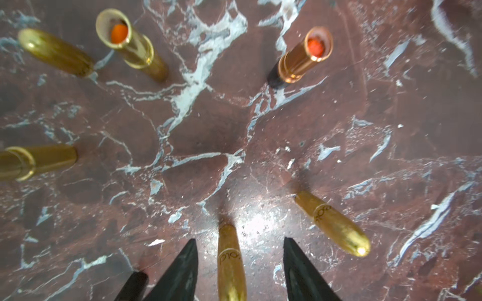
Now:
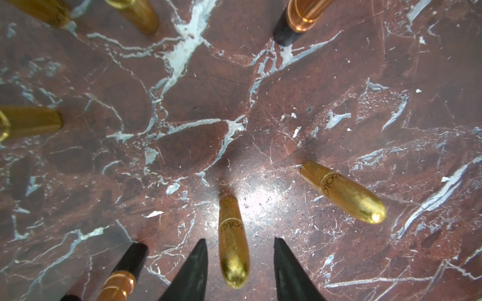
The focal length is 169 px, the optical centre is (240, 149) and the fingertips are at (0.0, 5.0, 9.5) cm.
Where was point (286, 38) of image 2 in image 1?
[279, 84]
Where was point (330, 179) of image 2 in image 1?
[321, 211]
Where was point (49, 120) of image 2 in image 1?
[66, 155]
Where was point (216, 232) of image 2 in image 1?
[214, 260]
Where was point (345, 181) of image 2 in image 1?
[334, 214]
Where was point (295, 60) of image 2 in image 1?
[287, 101]
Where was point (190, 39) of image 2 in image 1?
[195, 85]
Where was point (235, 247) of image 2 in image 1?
[233, 279]
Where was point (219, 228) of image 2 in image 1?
[217, 257]
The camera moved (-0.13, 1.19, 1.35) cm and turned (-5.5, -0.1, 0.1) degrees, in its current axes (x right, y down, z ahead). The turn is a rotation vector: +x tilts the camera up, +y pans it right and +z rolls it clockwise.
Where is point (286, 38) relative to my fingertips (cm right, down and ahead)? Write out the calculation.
Same point in image 1: (279, 84)
Lens distortion: small
With the camera's turn undone = (279, 84) rotated by (5.5, 0.1, -0.1) degrees = (281, 64)
Parallax in y = 64 − 38 = 26 px
Pixels from centre = 64 − 149 = -85 px
Depth = (focal length × move down − pixels from centre × move ahead) ÷ parallax = (169 × 1.19 − (-85) × 1.35) ÷ 26 = (201.11 − (-114.75)) ÷ 26 = 315.86 ÷ 26 = 12.1 cm
Right of the camera ≈ 3.4 cm
Down from the camera ≈ -7.5 cm
From the fingertips = (right, down, depth) − fingertips = (3.4, -7.5, 12.1) − (0.0, 5.0, 9.5) = (3.4, -12.5, 2.6) cm
Would the fingertips close on that exact spot? no
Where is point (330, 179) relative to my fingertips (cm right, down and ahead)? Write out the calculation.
Same point in image 1: (321, 211)
Lens distortion: small, but non-square pixels can throw off triangulation
Estimated depth ≈ 12.0 cm
Right of the camera = (x − centre x) × depth ÷ focal length = (330 − 240) × 12.0 ÷ 169 = 6.4 cm
Down from the camera = (y − centre y) × depth ÷ focal length = (179 − 149) × 12.0 ÷ 169 = 2.1 cm
From the fingertips = (right, down, depth) − fingertips = (6.4, 2.1, 12.0) − (0.0, 5.0, 9.5) = (6.4, -2.9, 2.5) cm
Would the fingertips close on that exact spot? no
